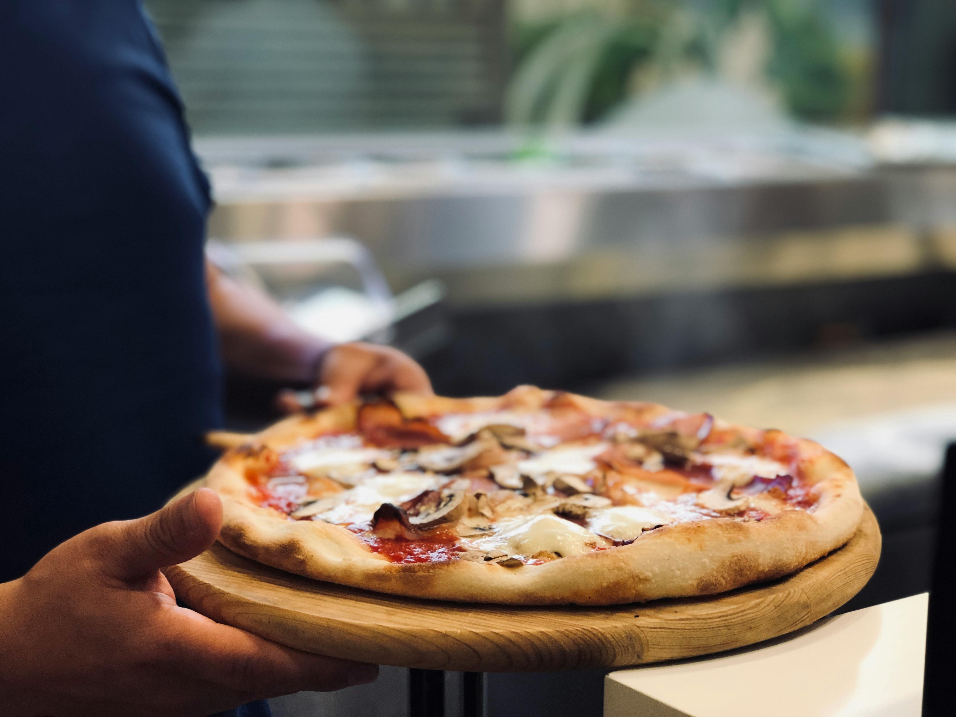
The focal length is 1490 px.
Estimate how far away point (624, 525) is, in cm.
69.9
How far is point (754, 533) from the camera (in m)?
0.66
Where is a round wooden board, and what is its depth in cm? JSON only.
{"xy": [514, 627], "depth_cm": 62.3}
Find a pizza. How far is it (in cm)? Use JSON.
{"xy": [531, 501], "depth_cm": 74.1}
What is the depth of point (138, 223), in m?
0.91
